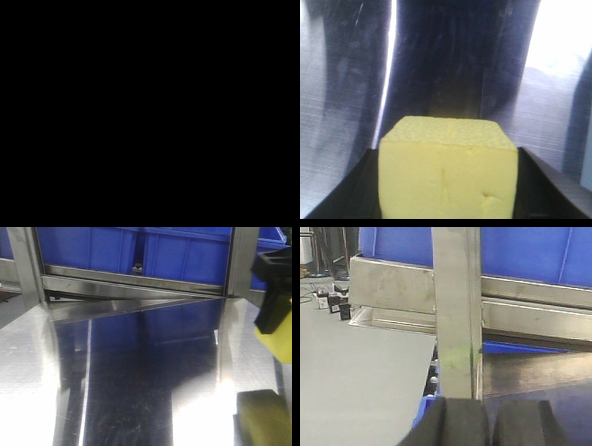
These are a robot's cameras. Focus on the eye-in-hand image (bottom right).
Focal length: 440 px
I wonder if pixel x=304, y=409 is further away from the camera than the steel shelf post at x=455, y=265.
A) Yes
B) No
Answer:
A
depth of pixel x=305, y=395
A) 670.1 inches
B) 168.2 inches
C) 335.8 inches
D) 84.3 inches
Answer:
D
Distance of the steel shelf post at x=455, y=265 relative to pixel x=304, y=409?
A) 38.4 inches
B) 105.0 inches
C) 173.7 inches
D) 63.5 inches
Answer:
D
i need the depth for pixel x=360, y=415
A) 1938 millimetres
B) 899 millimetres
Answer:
A
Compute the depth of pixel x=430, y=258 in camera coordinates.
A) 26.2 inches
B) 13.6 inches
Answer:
A
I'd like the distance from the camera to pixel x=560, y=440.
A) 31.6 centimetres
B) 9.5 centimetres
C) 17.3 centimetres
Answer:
B
